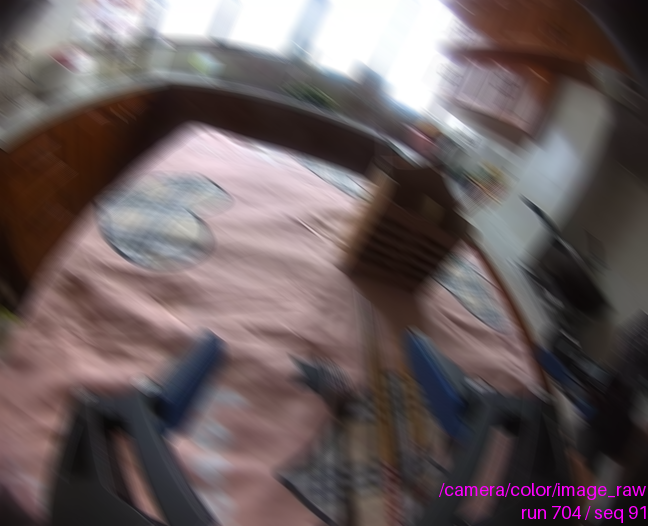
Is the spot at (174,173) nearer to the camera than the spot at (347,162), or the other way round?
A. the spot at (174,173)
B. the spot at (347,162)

A.

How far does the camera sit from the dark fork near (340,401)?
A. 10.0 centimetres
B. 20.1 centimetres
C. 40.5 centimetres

B.

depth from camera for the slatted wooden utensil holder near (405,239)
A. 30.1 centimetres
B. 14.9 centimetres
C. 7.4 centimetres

A.

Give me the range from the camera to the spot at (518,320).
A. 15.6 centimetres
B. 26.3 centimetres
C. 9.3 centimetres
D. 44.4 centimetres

D.

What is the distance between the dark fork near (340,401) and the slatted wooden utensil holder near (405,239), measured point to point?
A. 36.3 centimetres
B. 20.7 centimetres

B.

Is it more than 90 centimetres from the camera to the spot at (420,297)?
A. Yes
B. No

B.

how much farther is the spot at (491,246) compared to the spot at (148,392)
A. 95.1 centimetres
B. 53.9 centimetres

B.

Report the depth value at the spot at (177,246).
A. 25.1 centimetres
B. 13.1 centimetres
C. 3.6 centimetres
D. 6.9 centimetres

A.

